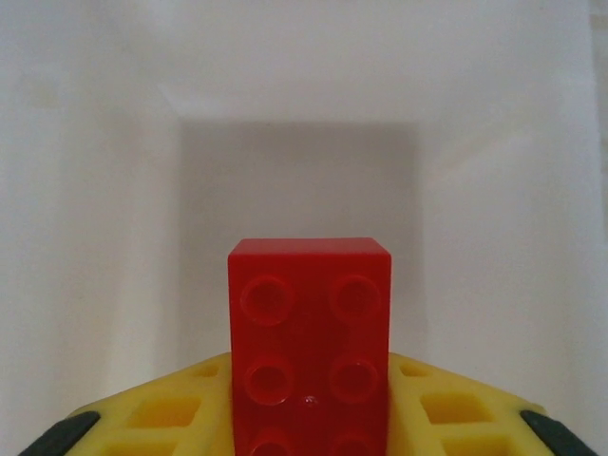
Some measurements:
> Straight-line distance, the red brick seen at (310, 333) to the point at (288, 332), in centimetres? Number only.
0.4
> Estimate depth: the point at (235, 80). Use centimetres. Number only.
15.8
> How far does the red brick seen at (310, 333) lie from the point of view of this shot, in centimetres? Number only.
7.6
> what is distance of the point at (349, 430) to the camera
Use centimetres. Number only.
7.7
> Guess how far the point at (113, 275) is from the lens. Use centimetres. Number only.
14.7
